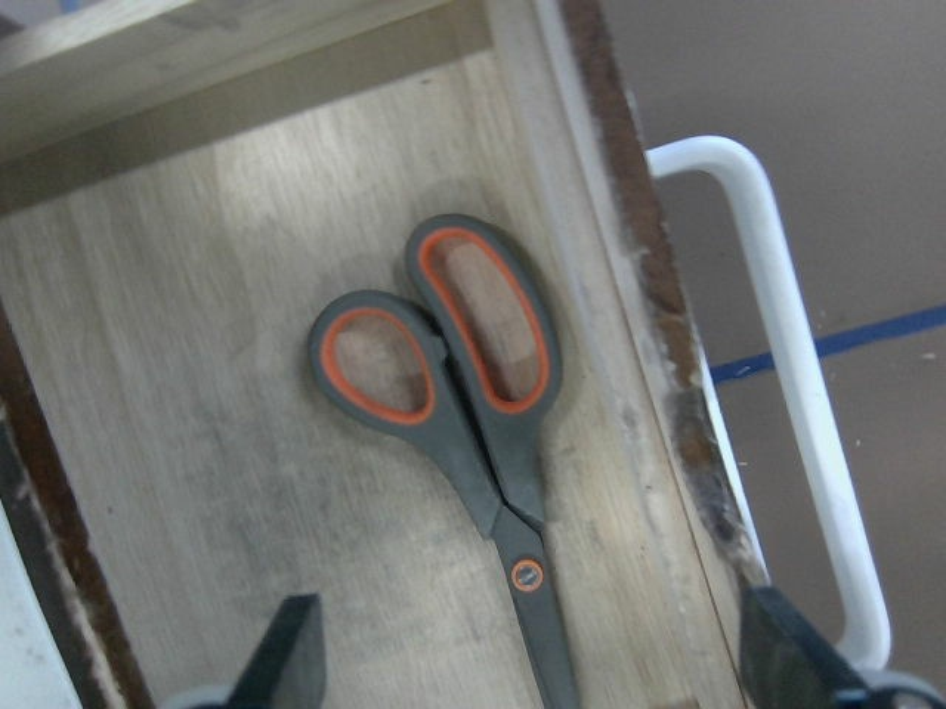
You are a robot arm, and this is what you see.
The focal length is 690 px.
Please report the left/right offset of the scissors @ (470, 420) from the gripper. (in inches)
left: 0.6in
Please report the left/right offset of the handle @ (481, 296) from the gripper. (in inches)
left: 0.4in
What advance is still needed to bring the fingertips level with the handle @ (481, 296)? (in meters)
0.076m
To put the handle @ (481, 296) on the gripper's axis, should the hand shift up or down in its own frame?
up
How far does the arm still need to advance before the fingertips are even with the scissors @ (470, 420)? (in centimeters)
7.0cm
